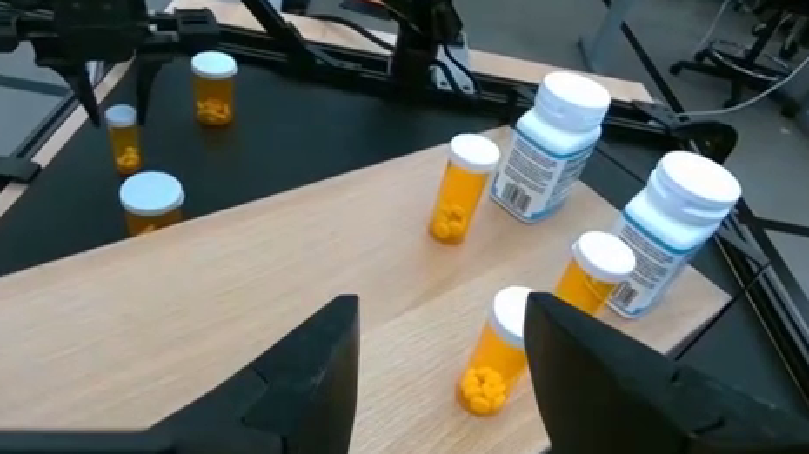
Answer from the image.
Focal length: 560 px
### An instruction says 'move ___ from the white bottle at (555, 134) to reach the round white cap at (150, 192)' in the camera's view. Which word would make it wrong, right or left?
Right.

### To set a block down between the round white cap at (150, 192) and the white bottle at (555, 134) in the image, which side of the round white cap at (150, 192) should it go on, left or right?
Right.

